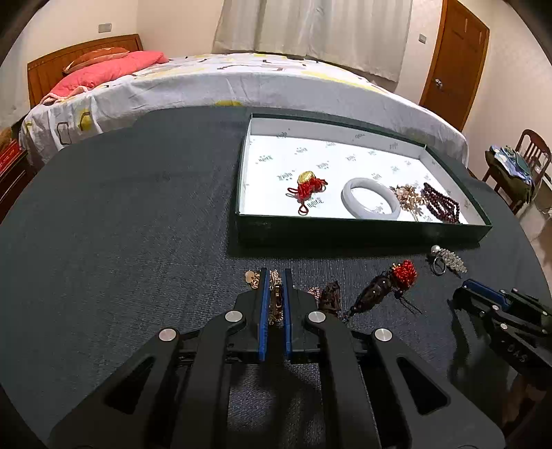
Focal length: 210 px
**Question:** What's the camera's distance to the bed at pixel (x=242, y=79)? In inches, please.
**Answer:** About 17.9 in

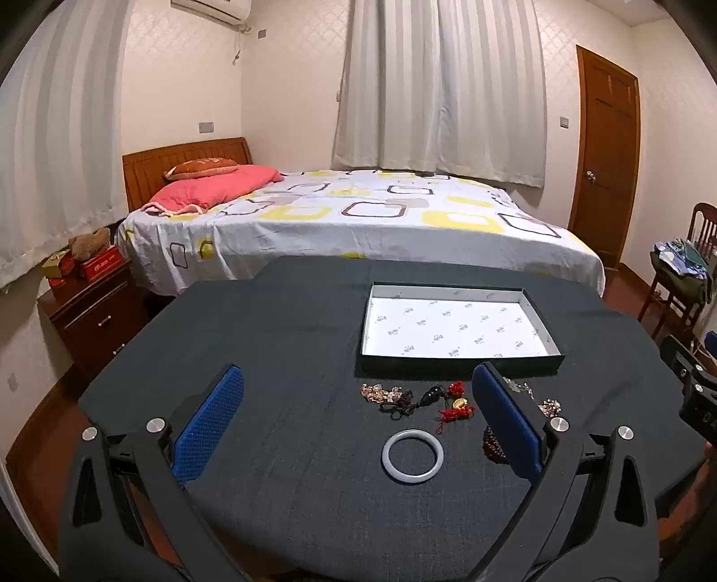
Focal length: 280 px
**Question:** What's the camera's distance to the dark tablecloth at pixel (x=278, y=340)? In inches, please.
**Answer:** About 17.5 in

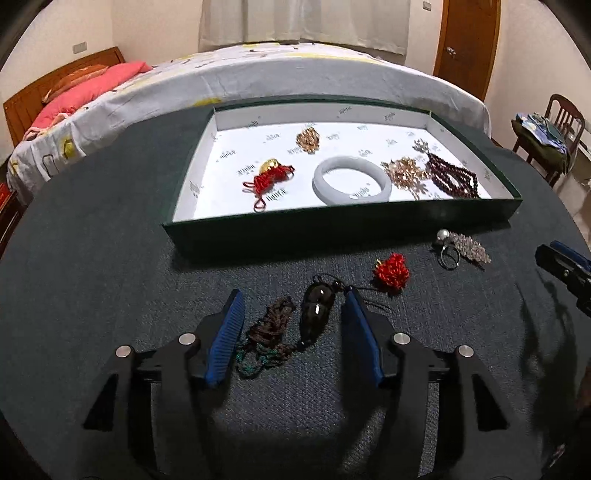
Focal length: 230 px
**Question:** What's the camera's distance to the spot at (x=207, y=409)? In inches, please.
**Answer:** About 3.4 in

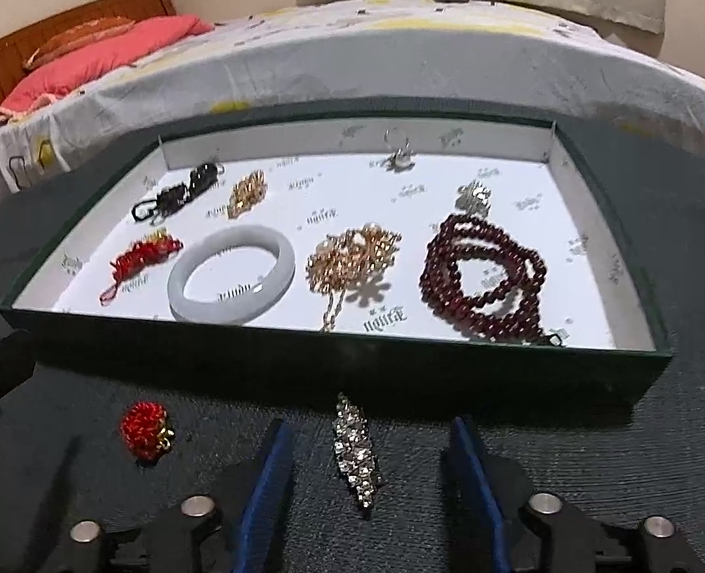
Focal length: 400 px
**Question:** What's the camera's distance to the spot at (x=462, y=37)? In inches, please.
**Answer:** About 16.4 in

